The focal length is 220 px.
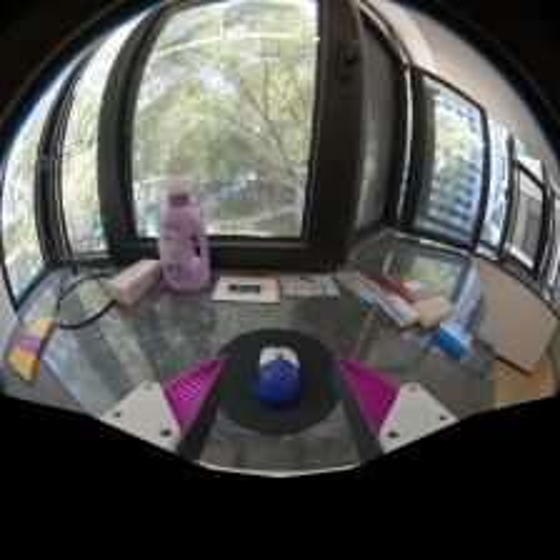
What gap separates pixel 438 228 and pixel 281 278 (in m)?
1.100

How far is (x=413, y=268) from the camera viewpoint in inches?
29.02

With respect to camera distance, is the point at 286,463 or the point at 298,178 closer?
the point at 286,463

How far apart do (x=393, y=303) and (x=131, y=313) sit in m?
0.629

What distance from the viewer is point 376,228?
1.027 metres

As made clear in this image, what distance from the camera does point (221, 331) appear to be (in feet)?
1.340

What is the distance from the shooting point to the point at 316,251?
60.5 centimetres

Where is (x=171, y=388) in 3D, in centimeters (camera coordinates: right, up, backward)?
(-6.0, -6.0, -9.8)

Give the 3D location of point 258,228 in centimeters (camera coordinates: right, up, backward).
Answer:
(-6.3, 14.7, -62.3)

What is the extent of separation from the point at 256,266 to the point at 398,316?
0.401 m

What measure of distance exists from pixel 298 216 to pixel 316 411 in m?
0.504

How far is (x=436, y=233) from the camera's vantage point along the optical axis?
1.036 m

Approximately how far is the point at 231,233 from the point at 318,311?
33.7 cm

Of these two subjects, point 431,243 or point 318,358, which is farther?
point 431,243

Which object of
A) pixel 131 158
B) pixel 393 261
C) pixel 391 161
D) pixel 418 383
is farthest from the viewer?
pixel 391 161

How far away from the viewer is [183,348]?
0.357 meters

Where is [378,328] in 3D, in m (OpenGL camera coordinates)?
(0.216, -0.109, -0.439)

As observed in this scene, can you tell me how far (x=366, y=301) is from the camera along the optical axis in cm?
53.2

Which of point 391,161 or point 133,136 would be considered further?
point 391,161

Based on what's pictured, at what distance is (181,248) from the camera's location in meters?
0.455

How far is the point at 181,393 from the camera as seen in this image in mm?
96

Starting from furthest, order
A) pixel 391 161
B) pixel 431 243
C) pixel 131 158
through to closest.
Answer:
pixel 431 243 → pixel 391 161 → pixel 131 158

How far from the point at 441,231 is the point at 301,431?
1343 mm
